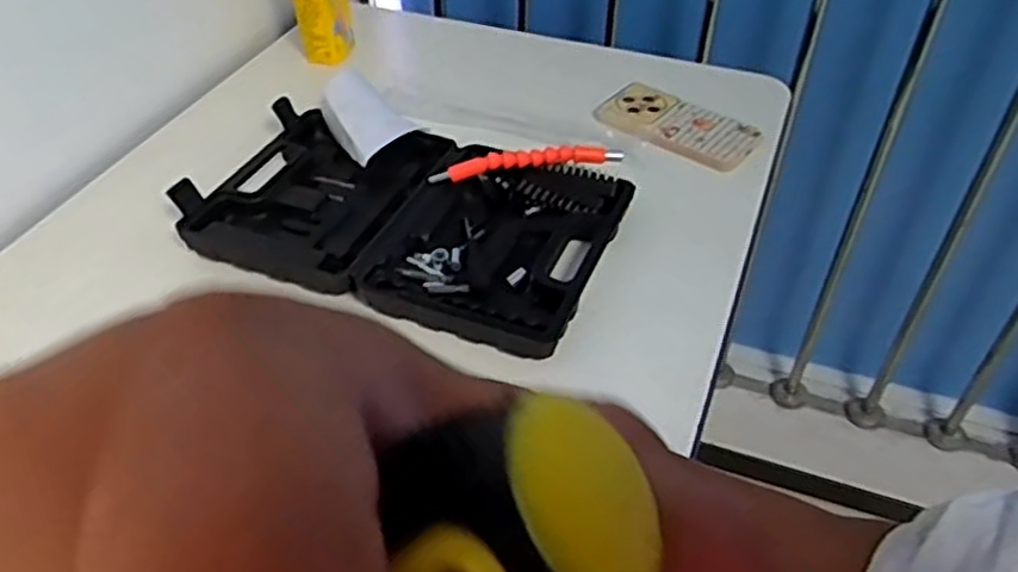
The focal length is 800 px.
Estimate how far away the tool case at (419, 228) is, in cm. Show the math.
Opposite edges: (169, 187), (575, 316)
Real span ≈ 36.9 cm
Span in pixels = √((575 - 169)² + (316 - 187)²) = 426 px
Depth = focal length · real span / span in pixels = 800 · 36.9 / 426 = 69.3 cm
